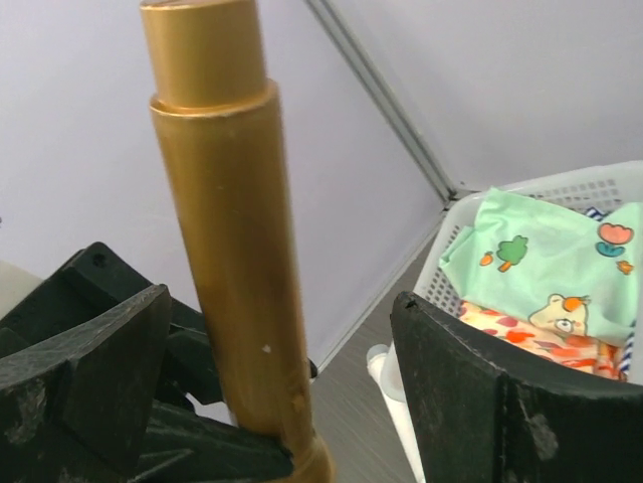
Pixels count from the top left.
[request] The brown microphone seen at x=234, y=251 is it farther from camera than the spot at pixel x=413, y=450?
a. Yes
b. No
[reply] b.
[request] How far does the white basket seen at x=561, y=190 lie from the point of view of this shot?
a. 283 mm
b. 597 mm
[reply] b.
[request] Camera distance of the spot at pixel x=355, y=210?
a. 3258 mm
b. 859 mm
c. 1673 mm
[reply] b.
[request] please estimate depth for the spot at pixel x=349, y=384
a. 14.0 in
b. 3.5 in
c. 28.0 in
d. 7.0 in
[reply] c.
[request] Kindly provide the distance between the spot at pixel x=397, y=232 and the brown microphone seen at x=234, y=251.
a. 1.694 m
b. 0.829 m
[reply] b.
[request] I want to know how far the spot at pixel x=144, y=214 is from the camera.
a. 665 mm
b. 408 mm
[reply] a.
